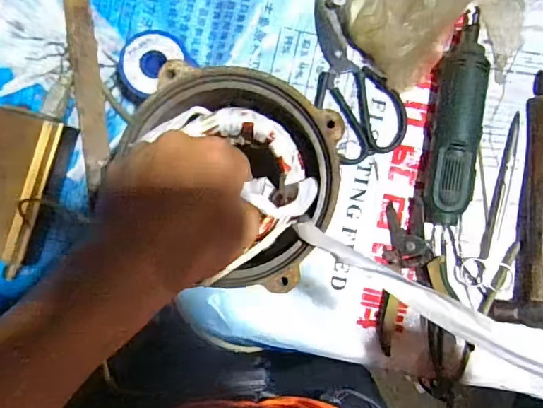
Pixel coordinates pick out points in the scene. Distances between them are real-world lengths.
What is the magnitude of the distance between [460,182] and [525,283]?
126mm

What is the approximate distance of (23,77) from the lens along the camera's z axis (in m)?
0.541

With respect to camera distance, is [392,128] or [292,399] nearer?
[292,399]

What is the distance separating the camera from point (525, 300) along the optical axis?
47.1 cm

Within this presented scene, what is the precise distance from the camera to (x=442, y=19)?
18.51 inches

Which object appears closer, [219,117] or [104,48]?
[219,117]

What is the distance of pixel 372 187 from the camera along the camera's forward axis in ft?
1.696

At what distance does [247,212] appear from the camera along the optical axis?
0.299m

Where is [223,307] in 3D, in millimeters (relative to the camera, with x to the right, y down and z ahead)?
(-47, 108, 522)

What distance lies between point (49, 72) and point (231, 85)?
0.943 ft

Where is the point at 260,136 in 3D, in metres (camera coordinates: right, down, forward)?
(-0.006, -0.048, 0.355)

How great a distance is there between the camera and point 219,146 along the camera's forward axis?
0.953 ft

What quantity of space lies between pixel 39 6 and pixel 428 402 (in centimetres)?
55.5

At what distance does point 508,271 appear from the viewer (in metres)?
0.491

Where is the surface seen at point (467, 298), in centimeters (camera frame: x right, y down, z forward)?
(20.7, 10.0, 49.7)

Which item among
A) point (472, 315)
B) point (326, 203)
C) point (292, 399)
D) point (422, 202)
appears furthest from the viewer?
point (422, 202)

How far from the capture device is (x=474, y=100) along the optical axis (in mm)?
477

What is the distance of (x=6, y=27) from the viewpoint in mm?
533

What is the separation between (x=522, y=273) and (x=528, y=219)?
57mm

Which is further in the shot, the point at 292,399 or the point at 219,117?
the point at 292,399

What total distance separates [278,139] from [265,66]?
20.2 centimetres

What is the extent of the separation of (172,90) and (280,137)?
0.079 meters

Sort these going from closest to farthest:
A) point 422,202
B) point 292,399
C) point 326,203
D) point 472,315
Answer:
point 472,315
point 326,203
point 292,399
point 422,202
